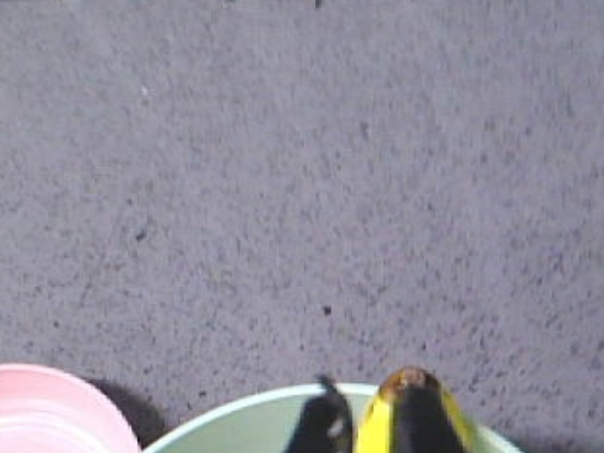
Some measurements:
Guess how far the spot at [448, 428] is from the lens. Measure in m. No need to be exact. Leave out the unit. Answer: 0.10
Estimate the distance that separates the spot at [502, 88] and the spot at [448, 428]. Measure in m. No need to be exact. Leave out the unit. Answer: 0.44
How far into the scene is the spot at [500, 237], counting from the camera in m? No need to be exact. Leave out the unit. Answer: 0.46
